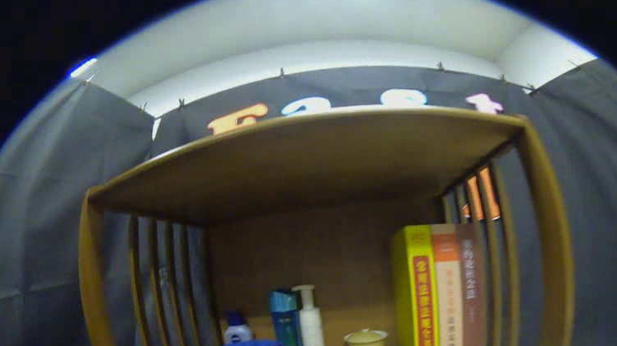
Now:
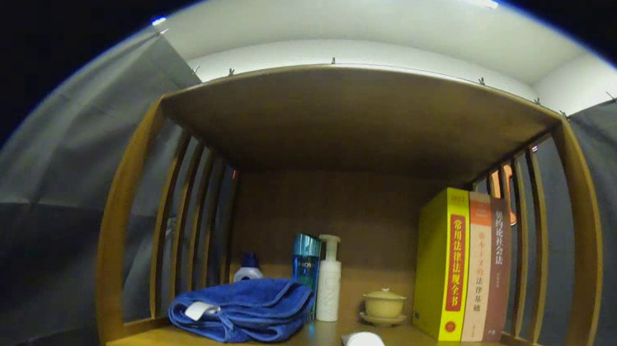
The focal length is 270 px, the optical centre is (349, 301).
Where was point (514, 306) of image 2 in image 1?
[491, 340]
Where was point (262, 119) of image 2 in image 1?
[199, 190]
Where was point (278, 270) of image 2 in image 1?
[264, 323]
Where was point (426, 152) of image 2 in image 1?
[380, 182]
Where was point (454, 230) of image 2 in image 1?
[417, 273]
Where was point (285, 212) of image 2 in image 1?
[259, 261]
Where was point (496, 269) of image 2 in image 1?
[469, 304]
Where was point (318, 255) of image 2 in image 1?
[295, 308]
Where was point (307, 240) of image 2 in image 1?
[281, 296]
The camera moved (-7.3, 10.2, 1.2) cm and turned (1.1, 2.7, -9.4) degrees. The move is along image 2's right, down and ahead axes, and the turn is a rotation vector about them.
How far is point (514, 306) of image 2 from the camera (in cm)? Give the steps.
In image 1: (491, 340)
Lens distortion: too large to triangulate
Depth by eye ≈ 37.6 cm
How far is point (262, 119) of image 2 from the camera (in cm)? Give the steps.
In image 1: (199, 190)
Lens distortion: too large to triangulate
Depth by eye ≈ 30.8 cm
